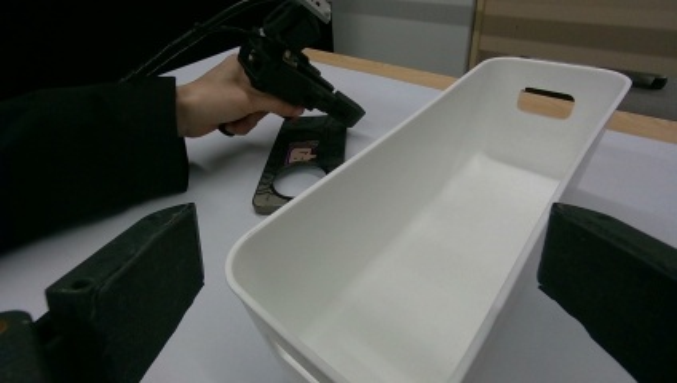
Q: Length of the straight line joining the spot at (642, 18) and the spot at (285, 136) in cm? Leave out the unit.
A: 130.2
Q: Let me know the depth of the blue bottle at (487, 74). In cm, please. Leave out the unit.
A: No blue bottle visible.
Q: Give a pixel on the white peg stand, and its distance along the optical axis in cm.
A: White peg stand not found.
Q: Where in the image do you see the bin, and how far from the camera (in cm)?
A: (447, 232), 26.4 cm
